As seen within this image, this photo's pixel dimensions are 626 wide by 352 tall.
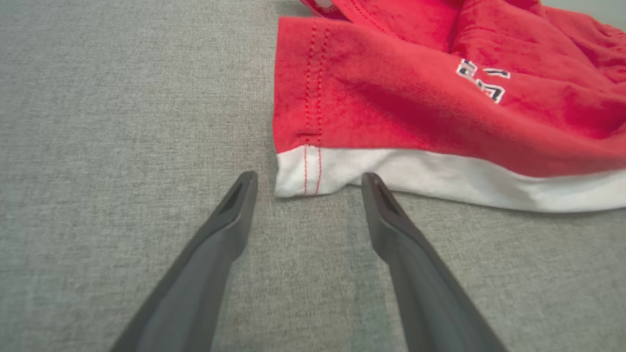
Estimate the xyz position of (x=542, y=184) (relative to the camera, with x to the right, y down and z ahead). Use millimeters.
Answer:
(106, 4, 122)

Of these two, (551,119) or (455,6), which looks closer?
(551,119)

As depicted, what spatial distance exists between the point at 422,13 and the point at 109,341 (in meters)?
0.22

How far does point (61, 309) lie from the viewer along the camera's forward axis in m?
0.07

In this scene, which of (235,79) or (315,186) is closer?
(315,186)

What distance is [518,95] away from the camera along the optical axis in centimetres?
11.9

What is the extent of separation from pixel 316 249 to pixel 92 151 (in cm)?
9.9

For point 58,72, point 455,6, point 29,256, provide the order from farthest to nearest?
point 455,6 → point 58,72 → point 29,256

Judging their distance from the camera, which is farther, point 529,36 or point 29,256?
point 529,36

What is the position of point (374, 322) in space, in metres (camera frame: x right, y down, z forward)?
(0.021, 0.050, 0.092)

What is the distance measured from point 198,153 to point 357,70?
73 millimetres

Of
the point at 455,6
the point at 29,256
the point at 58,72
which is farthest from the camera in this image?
the point at 455,6

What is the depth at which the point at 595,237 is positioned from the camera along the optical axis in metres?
0.13

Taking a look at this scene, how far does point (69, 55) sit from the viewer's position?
0.12m

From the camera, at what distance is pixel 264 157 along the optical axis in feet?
0.38

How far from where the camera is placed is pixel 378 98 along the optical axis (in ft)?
0.34

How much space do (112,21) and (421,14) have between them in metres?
0.19

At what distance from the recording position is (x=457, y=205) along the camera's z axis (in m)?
0.12

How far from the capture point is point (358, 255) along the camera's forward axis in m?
0.10

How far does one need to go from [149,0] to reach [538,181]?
9.71 inches

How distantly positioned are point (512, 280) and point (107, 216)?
0.16 m

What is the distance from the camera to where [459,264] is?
0.11m

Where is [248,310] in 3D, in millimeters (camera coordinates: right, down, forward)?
(-21, 44, 86)
